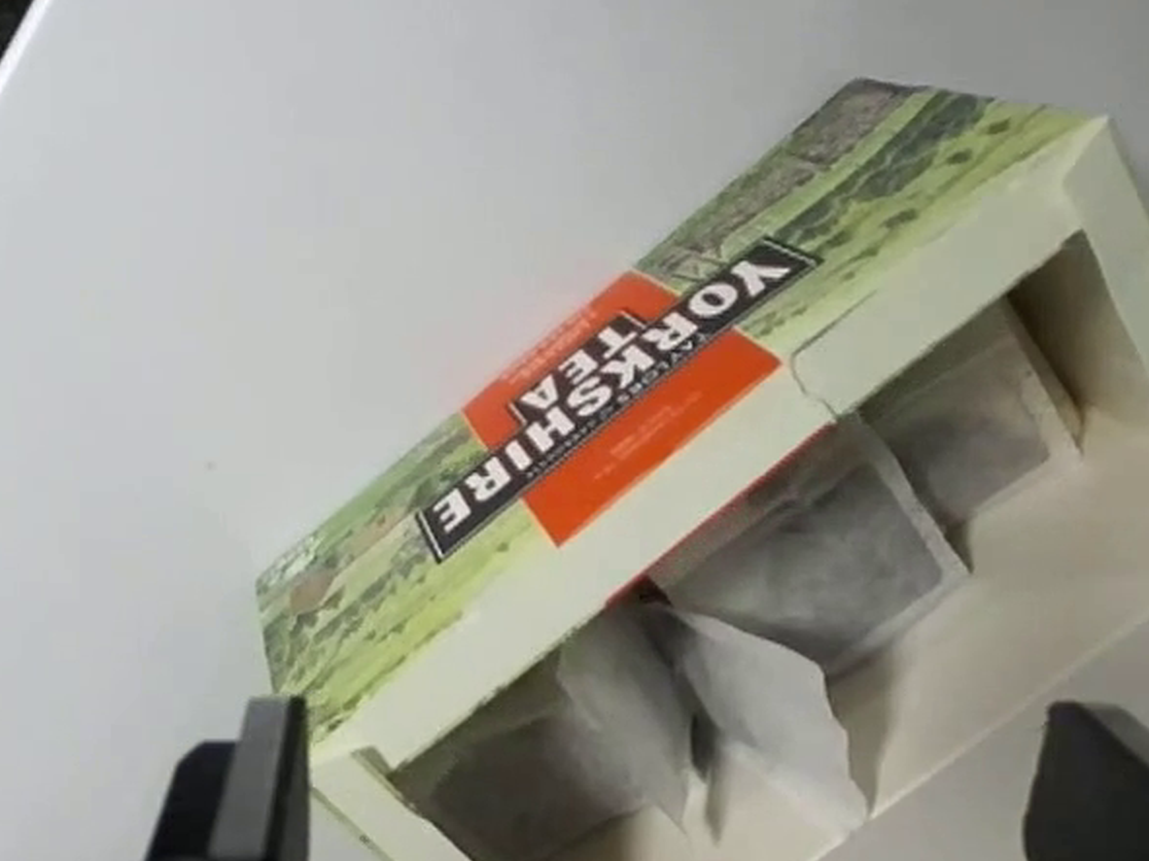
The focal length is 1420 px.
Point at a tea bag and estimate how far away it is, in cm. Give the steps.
Location: (823, 562)
Opposite edges: (739, 629), (913, 491)
Size in the image = sqrt((913 - 739)^2 + (629 - 491)^2) = 222 px
Physical size: about 6.4 cm
Distance from the camera = focal length * physical size / size in the image = 1420 * 6.4 / 222 = 40.9 cm
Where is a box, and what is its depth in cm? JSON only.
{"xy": [936, 228], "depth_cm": 32.6}
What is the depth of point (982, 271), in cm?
32.5
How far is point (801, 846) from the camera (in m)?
0.41
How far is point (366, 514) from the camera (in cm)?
42.9
